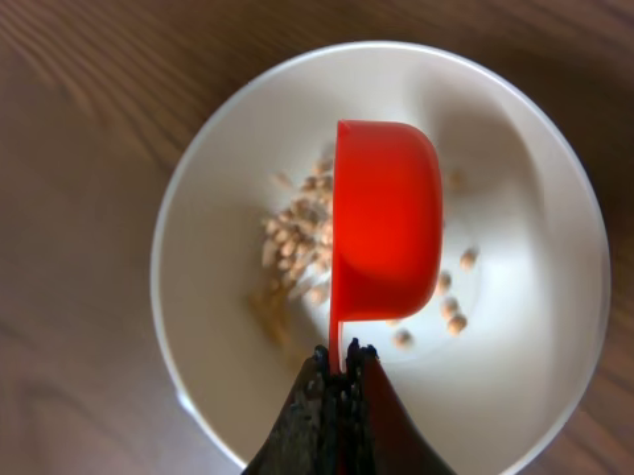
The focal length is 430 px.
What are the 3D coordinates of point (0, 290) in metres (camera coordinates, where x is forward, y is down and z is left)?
(0.374, 0.046, 0.273)

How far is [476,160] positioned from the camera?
6.93 inches

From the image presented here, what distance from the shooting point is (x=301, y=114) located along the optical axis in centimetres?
19.0

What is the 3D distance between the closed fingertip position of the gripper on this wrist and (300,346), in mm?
125

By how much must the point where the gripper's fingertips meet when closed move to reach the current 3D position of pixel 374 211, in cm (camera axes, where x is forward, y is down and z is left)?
(0.1, -4.0, -1.0)

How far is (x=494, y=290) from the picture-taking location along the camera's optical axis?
0.187 metres

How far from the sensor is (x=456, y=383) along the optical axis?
0.185 metres

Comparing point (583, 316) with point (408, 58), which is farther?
point (408, 58)

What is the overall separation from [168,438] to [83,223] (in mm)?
177

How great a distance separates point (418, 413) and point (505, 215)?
94 millimetres

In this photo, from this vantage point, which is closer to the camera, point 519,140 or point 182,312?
point 519,140

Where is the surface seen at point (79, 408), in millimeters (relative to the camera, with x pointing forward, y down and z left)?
(328, 130, 180)

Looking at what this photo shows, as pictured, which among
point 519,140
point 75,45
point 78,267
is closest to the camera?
point 519,140

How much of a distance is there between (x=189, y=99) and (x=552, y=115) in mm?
240

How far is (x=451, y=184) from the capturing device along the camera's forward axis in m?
0.197

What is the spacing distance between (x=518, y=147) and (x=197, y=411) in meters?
0.155

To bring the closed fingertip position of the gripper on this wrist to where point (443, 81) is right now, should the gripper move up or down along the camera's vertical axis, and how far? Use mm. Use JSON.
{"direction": "up", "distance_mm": 90}

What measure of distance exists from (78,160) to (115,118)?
49 millimetres

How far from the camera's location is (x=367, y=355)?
0.279 feet

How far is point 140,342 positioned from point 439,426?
22.6cm

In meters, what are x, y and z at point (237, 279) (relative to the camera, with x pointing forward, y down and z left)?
(0.216, 0.021, 0.040)

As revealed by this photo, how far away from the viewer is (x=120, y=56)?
34.5 cm

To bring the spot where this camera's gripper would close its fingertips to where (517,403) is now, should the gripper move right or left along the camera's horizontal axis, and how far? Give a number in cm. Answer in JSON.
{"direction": "right", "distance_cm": 6.7}

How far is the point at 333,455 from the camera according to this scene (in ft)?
0.203

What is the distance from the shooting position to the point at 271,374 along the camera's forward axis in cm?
20.2

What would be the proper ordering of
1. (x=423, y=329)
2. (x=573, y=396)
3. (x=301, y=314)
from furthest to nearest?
(x=301, y=314)
(x=423, y=329)
(x=573, y=396)

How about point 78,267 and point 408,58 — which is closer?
point 408,58
